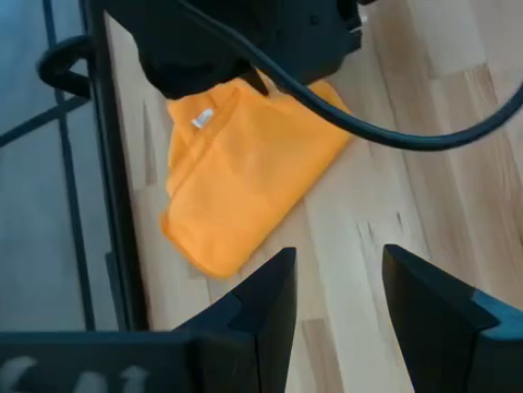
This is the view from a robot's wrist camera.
The forward offset of the small white tag from the gripper's fingertips along the approach axis is 267 millimeters.
Lining up the fingers on the small white tag means moving them 117 millimeters left and 9 millimeters up.
Measured from the fingertips, the orange towel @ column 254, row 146 is 245 millimeters away.
